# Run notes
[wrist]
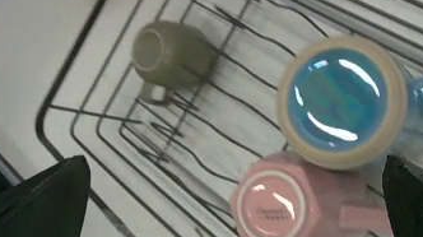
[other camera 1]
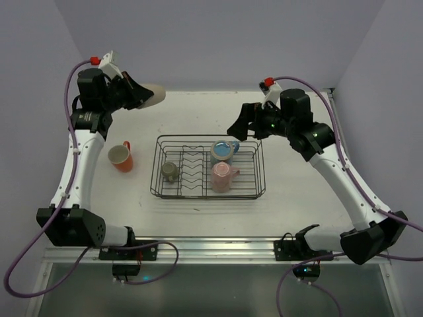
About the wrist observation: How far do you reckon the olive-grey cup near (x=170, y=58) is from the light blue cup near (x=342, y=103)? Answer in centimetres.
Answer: Approximately 19.4 centimeters.
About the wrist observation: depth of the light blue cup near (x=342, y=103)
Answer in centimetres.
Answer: About 30.2 centimeters.
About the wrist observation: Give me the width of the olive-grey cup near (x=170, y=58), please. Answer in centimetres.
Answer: Best guess: 7.3 centimeters.
